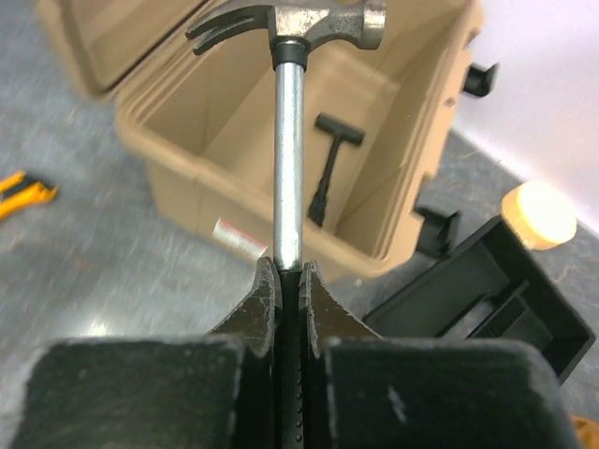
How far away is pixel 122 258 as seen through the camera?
388mm

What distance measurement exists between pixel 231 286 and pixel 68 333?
0.162 meters

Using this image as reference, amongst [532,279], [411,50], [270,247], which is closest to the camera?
[270,247]

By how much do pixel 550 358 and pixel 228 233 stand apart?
453mm

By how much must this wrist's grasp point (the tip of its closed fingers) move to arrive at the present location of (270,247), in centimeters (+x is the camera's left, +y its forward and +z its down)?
(2.4, 19.4, 0.3)

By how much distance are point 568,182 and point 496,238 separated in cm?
23.3

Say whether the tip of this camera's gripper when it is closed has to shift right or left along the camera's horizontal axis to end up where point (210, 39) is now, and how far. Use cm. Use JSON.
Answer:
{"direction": "left", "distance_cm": 3.6}

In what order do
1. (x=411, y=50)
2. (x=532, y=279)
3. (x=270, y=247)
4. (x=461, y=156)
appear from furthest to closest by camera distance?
(x=461, y=156), (x=411, y=50), (x=532, y=279), (x=270, y=247)

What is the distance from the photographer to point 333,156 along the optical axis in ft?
1.682

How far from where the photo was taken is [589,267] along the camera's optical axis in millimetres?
605

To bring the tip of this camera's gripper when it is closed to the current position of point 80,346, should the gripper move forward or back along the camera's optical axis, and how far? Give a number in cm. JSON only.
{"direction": "back", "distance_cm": 11.5}

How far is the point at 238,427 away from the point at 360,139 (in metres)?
0.523

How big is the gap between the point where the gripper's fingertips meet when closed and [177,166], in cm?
15.5

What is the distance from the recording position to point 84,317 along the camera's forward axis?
0.355 metres

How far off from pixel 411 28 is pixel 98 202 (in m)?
0.486

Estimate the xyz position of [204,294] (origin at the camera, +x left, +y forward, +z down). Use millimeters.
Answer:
(102, 399, 74)

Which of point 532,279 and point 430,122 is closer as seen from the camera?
point 430,122

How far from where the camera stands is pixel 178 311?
0.384 metres

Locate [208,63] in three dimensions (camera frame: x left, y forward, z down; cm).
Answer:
(8.1, 32.9, -14.7)

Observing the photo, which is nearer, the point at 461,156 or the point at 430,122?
the point at 430,122

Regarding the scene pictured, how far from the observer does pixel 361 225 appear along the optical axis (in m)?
0.358

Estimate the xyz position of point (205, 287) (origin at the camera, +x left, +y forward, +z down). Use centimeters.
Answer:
(10.1, 40.2, 6.8)

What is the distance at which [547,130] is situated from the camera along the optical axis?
0.586 meters

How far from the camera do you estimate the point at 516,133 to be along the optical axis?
0.613m

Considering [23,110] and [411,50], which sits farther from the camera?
[411,50]

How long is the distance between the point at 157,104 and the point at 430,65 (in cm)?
34.4

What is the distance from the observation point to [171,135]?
334mm
